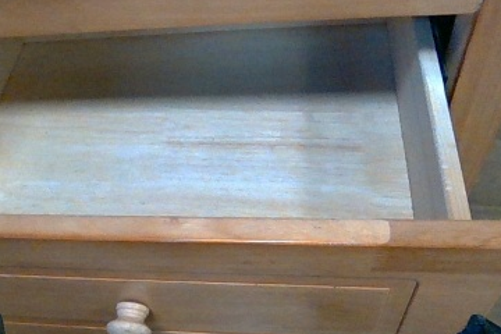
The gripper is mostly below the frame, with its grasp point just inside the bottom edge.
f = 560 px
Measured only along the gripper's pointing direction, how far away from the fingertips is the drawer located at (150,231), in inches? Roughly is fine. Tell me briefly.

Around 5 in to go.

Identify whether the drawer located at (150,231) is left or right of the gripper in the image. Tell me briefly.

Hmm, left.

